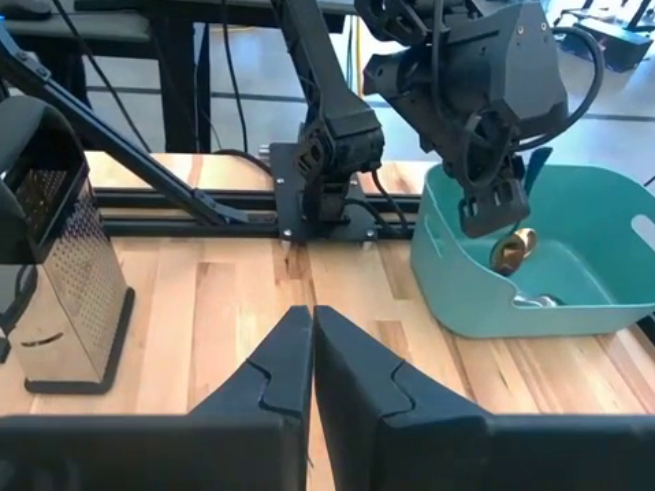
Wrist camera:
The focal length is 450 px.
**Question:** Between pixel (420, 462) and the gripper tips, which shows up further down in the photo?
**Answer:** Pixel (420, 462).

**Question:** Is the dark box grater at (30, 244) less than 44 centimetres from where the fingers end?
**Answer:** Yes.

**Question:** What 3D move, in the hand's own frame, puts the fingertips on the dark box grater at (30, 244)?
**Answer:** Left: 16.8 centimetres; down: 4.2 centimetres; forward: 16.9 centimetres.

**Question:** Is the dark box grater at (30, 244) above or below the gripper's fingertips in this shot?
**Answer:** Above.

